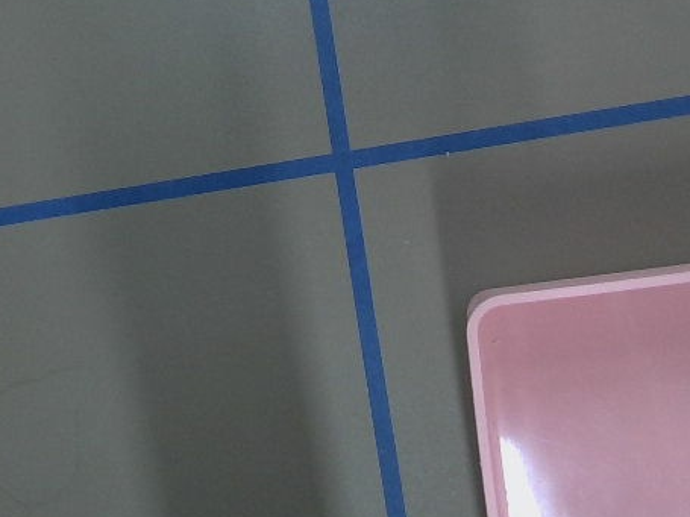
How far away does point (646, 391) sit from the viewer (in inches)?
14.80

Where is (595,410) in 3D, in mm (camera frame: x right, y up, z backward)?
(134, -81, -378)

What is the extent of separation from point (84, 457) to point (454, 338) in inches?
8.54

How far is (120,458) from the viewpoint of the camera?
400 mm

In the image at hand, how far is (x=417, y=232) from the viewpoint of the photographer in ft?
1.251

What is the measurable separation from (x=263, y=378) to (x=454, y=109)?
7.11 inches

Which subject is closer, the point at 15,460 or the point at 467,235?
the point at 467,235

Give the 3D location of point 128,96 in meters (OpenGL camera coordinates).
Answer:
(-0.121, 0.090, -0.387)

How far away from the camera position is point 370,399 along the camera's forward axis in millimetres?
388

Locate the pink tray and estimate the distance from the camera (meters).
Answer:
(669, 432), 0.376 meters

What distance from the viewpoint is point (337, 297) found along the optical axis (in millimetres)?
386

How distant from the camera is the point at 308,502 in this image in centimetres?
39.4

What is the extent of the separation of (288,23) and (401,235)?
0.433ft

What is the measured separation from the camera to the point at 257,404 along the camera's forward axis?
39.3 cm

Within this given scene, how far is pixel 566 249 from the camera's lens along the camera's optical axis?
0.376 m

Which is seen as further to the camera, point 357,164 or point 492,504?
point 357,164

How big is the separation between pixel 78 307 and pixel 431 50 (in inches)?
9.52

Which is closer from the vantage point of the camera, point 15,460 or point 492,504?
point 492,504
